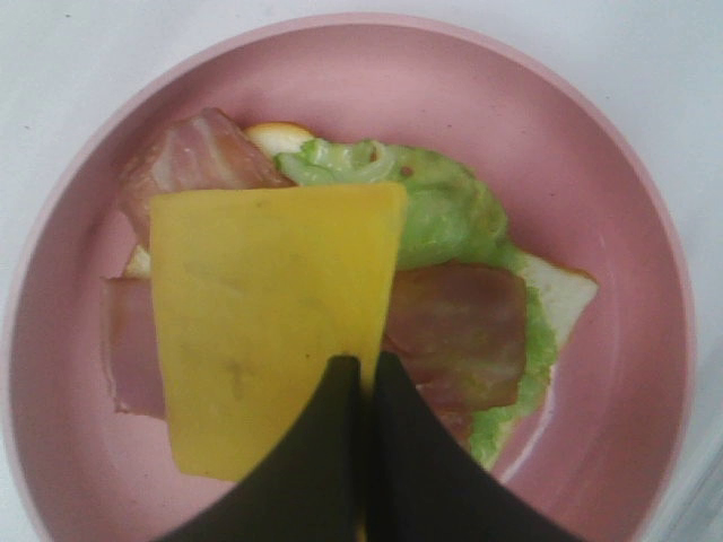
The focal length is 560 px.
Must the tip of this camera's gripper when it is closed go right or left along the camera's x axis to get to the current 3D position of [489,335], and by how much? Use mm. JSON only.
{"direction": "right", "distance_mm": 38}

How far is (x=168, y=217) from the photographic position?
0.477 feet

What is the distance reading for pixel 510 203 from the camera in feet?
0.635

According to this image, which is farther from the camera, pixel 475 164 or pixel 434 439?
pixel 475 164

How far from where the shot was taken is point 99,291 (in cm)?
17.6

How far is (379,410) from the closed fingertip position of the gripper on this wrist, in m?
0.026

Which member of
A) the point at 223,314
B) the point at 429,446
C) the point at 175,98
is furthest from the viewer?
the point at 175,98

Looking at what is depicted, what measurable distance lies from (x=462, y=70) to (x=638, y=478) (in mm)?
142

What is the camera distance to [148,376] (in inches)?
6.32

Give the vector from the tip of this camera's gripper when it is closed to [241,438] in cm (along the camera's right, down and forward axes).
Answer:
(-3.1, 1.7, 2.6)

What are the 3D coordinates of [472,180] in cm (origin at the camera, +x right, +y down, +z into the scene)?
(3.4, -2.2, 17.4)

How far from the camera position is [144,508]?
0.606 ft

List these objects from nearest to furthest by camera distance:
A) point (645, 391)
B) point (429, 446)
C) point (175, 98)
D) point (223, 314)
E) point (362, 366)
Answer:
point (429, 446)
point (362, 366)
point (223, 314)
point (175, 98)
point (645, 391)

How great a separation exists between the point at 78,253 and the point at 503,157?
5.44 inches

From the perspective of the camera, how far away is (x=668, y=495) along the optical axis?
21.3cm

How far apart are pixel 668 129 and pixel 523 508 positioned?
17.9 centimetres

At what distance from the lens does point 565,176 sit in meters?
0.189

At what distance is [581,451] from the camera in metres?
0.198

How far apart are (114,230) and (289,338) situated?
76mm

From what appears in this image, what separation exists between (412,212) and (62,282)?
0.347 ft

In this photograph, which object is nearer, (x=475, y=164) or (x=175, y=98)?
(x=175, y=98)

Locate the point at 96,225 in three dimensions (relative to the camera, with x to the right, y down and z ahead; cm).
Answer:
(-7.9, -0.8, 17.0)

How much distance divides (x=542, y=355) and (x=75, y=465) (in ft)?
0.483

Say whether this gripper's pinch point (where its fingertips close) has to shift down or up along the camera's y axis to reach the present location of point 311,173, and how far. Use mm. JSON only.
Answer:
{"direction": "up", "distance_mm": 54}

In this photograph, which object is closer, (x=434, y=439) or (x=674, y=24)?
(x=434, y=439)

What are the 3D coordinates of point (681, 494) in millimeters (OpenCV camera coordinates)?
(120, 91, 213)

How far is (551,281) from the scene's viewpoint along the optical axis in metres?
0.179
